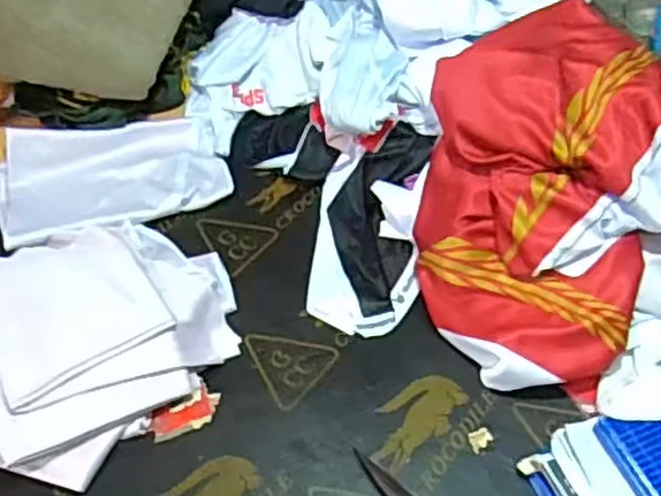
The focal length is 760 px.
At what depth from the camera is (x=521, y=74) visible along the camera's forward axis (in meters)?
0.713

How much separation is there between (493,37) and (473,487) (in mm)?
434

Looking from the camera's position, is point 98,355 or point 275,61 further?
point 275,61

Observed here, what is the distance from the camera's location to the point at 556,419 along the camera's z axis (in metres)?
0.668

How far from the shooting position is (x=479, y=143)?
0.714 m

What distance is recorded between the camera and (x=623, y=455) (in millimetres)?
615

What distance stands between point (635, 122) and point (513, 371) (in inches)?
9.56

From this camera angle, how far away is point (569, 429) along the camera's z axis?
64.1 cm

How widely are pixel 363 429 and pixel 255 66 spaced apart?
471 mm

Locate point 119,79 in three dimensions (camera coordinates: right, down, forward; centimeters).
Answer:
(-22.8, -18.2, 84.1)

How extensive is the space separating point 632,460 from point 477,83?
36.9 cm

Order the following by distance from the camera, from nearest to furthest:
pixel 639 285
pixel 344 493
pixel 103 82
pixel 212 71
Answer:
1. pixel 344 493
2. pixel 639 285
3. pixel 103 82
4. pixel 212 71

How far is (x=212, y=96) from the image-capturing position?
3.056 ft

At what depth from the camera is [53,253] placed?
0.772 m

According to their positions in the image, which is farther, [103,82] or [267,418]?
[103,82]

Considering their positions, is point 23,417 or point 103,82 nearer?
point 23,417

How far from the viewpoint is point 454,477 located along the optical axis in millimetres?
637

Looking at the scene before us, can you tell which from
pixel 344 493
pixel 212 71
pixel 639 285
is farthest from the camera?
pixel 212 71

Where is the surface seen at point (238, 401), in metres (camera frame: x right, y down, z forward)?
(-0.083, 0.139, 0.694)

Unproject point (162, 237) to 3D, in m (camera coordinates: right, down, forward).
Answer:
(-0.177, -0.011, 0.819)

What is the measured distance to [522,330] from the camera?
0.679 metres

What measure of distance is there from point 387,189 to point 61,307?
0.344 m

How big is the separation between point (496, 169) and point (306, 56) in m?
0.306
